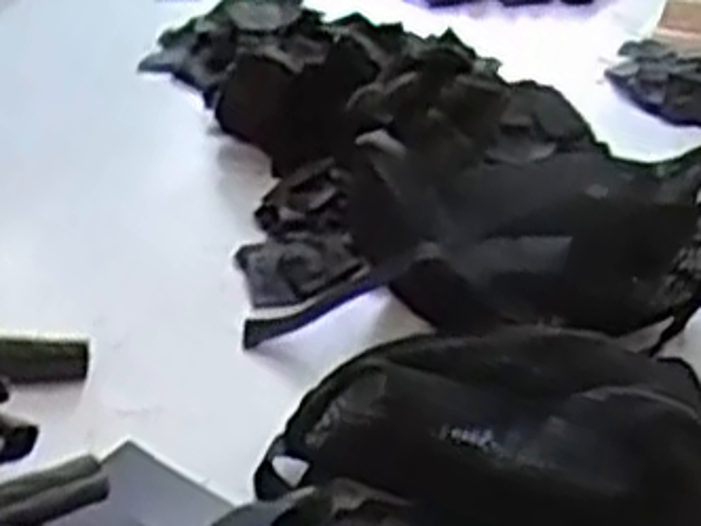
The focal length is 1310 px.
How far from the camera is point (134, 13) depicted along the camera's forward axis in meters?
1.36

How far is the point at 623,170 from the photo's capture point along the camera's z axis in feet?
2.93

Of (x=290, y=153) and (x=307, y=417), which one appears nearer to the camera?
(x=307, y=417)

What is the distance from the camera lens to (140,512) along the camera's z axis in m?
0.75

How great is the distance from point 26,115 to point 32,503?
2.187 feet

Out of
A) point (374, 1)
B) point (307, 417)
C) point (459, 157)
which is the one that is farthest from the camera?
point (374, 1)

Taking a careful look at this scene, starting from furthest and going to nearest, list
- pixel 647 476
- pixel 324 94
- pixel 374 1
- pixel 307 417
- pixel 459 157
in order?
1. pixel 374 1
2. pixel 324 94
3. pixel 459 157
4. pixel 307 417
5. pixel 647 476

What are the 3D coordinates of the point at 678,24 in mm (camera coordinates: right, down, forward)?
(347, -253, 1365)

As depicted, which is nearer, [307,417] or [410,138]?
[307,417]

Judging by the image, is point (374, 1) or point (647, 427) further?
point (374, 1)

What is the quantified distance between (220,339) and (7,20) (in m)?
0.62

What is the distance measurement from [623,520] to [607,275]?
0.822ft

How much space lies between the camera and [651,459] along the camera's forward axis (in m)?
0.69

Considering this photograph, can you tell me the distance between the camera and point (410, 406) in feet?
2.43

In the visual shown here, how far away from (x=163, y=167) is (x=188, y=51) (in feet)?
0.49

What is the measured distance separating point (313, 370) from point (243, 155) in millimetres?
278

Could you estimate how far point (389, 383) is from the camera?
2.444 feet

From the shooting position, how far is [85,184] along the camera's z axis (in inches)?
47.76

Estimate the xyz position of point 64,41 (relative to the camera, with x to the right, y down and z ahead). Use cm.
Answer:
(-28.9, -22.5, 133.2)

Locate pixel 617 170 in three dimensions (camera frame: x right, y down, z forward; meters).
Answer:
(0.185, -0.064, 0.896)

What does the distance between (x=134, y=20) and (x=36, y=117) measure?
6.03 inches

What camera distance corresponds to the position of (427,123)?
3.240 feet

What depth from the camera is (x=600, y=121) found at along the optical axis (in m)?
1.21
